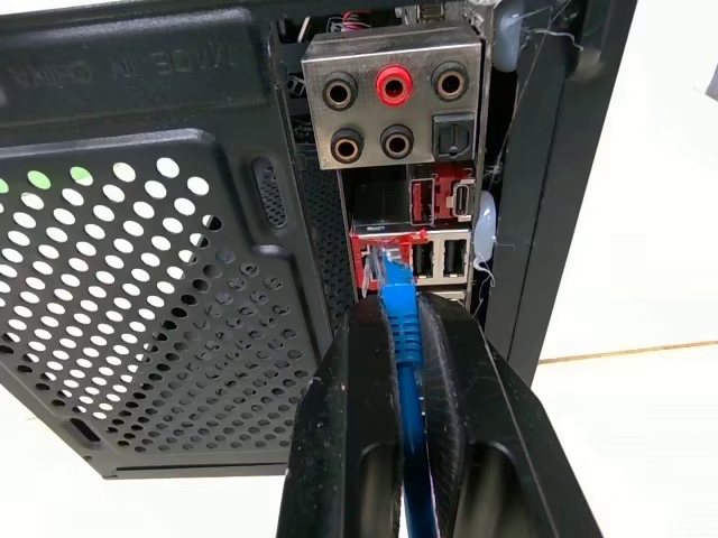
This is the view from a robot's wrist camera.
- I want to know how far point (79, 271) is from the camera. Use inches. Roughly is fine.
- Depth: 5in.
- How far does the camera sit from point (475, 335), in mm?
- Maybe 74mm.
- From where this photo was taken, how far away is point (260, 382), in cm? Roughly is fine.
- 16cm.
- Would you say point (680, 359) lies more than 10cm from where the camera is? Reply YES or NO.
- YES.
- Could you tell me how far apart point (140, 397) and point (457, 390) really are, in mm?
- Looks like 144mm.
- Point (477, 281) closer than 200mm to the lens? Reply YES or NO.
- YES.
